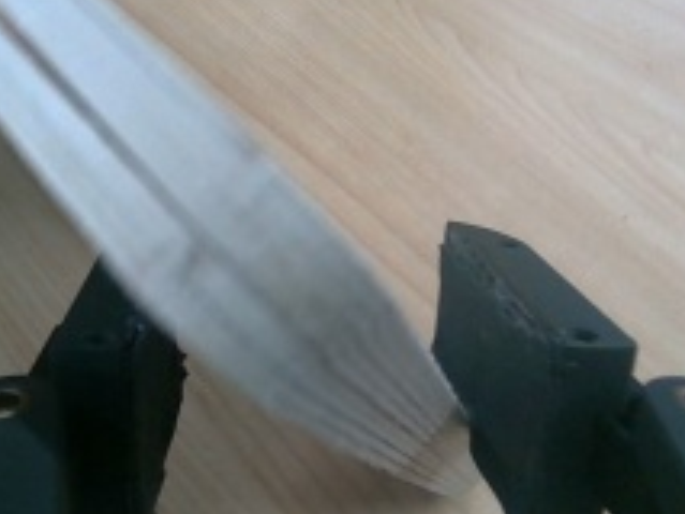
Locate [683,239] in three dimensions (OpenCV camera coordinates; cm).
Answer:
(10.0, -0.5, 22.1)

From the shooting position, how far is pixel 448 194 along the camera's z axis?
0.218 m

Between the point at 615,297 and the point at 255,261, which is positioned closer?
the point at 255,261

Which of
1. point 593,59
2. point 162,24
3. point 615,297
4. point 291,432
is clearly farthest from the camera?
point 593,59

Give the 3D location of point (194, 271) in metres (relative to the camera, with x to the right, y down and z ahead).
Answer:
(-0.015, 0.001, 0.070)

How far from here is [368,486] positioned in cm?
15.0

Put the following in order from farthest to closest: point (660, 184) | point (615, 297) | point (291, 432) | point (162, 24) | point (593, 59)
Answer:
point (593, 59), point (162, 24), point (660, 184), point (615, 297), point (291, 432)

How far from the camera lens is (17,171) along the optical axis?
0.641 ft

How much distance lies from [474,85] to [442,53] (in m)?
0.022

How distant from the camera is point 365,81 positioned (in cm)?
25.4

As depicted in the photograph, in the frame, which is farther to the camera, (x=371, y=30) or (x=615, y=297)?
(x=371, y=30)

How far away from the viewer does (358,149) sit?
226mm

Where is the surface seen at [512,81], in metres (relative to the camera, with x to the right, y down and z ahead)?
(0.062, -0.065, 0.267)

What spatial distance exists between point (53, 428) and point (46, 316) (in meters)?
0.111

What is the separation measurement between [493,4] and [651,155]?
0.103 meters

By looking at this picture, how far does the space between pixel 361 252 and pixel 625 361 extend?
0.122m

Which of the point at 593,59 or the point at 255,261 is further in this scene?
the point at 593,59

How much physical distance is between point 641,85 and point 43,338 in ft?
0.767

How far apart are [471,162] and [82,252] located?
0.125 m

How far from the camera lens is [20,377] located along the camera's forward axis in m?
0.069

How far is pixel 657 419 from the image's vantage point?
0.231 ft

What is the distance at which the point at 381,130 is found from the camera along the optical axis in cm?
23.5

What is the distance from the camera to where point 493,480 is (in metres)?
0.093
